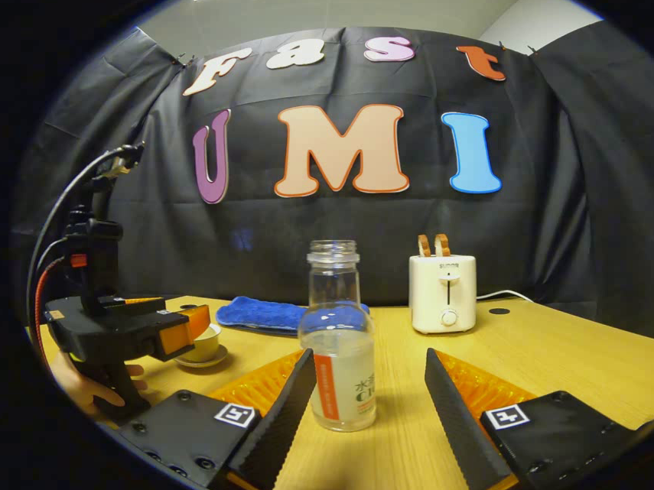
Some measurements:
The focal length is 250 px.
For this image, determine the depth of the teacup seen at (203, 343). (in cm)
Roughly 29.6 cm.
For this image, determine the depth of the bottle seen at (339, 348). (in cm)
Roughly 16.5 cm.
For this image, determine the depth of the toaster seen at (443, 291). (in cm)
Roughly 40.3 cm.
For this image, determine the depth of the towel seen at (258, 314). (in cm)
Roughly 50.1 cm.
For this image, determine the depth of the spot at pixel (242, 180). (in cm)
Roughly 70.7 cm.
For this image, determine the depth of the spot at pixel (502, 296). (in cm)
Roughly 58.3 cm.
